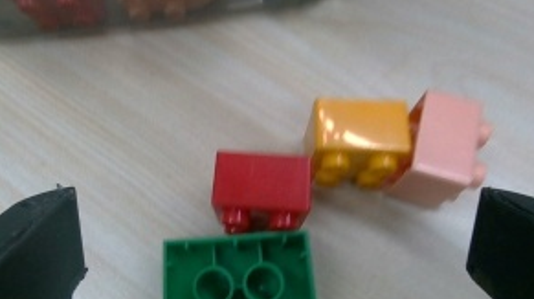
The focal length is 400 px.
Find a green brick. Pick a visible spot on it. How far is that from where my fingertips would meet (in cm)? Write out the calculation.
Where the fingertips would meet: pixel (271, 195), depth ≈ 11.2 cm
Green brick: pixel (239, 277), depth ≈ 13.3 cm
Forward = object depth - fingertip depth = 13.3 - 11.2 = 2.1 cm
Right of the fingertips ≈ -0.9 cm
Down from the fingertips ≈ 2.9 cm
Total distance = sqrt(forward^2 + right^2 + down^2) = sqrt(2.1^2 + (-0.9)^2 + 2.9^2) = 3.7 cm
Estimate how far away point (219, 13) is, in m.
0.185
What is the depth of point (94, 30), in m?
0.185
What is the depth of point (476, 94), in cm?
17.3
